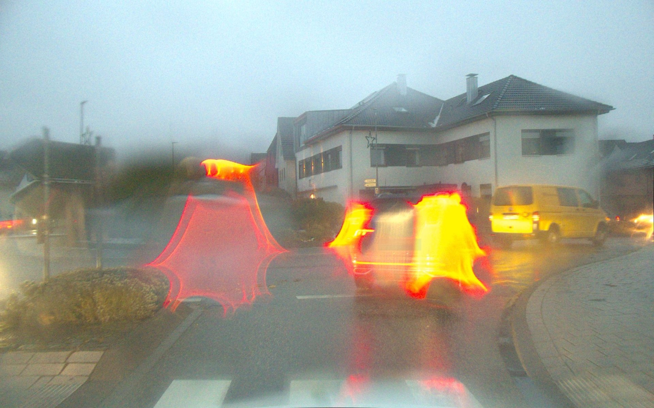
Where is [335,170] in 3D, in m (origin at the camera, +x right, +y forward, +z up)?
(0.23, 45.01, 2.39)

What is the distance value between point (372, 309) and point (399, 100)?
138 feet

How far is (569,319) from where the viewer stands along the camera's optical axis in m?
6.66

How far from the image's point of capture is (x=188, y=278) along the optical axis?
1097 centimetres

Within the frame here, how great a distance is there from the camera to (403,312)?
7.89m

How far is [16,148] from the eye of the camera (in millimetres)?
6268

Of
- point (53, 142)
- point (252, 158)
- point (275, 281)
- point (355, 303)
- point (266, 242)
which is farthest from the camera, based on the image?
point (252, 158)

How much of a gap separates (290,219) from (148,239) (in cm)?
478

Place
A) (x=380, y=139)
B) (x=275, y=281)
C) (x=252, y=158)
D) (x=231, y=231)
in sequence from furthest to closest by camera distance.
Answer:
(x=252, y=158) > (x=380, y=139) > (x=231, y=231) > (x=275, y=281)

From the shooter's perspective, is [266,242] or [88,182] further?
[266,242]

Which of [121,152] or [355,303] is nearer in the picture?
[121,152]

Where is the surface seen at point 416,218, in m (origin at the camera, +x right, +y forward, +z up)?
(1.31, 8.54, -0.26)

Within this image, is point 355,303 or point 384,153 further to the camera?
point 384,153

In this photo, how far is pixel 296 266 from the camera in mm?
12821

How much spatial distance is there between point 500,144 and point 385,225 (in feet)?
100

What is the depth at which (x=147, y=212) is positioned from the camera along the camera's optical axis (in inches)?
741

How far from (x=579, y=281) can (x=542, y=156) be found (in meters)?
30.0

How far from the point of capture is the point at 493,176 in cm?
3765

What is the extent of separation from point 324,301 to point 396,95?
43217 mm

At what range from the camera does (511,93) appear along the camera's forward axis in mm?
38539

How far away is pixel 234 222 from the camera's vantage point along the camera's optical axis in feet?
71.0

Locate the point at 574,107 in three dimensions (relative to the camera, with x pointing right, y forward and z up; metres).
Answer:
(16.29, 36.99, 6.01)

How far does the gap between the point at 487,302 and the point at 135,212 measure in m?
14.4
